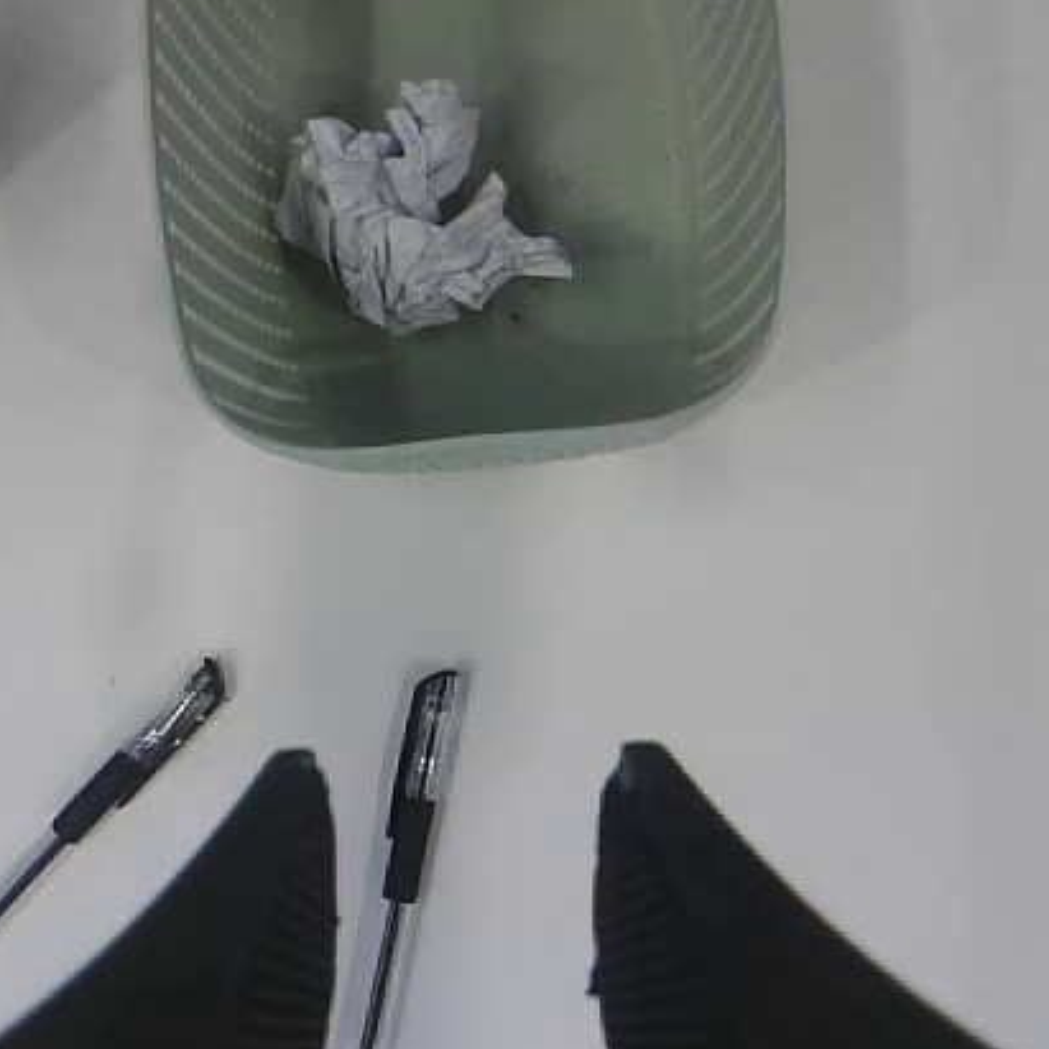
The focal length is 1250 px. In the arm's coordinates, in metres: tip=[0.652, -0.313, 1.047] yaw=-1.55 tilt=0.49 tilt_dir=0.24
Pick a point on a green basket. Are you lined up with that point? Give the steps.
Green basket: at (624, 72)
Where the gripper would land: (538, 641)
Gap right in the image ≈ 0.029 m
Gap up in the image ≈ 0.177 m
Image right, in the arm's axes = (cos(yaw), sin(yaw)) = (cos(-1.55), sin(-1.55)) = (0.021, -1.000)
Image up, in the arm's axes = (-sin(yaw), cos(yaw)) = (1.000, 0.021)
Move = gap right × image right + gap up × image up = 0.029 × (0.021, -1.000) + 0.177 × (1.000, 0.021) = (0.178, -0.025) m
Target = tip + move = (0.652, -0.313) + (0.178, -0.025) = (0.830, -0.338) m
Distance to move = √(0.178² + (-0.025)²) = 0.180 m
Lined up (within 0.02 m)? 0.180 ≥ 0.02, so no
